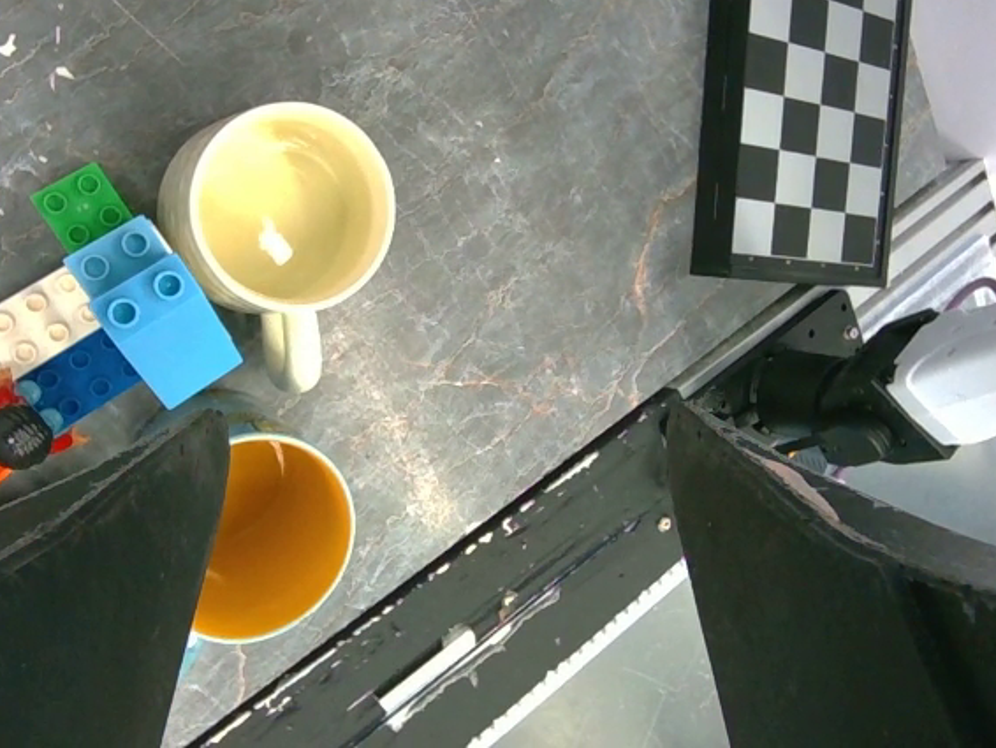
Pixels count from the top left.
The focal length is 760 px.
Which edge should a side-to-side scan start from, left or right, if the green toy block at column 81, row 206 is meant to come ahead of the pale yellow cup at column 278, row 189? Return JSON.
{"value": "left"}
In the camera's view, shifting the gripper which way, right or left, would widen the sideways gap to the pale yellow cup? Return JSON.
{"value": "right"}
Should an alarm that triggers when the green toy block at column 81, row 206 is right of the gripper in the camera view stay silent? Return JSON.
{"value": "yes"}
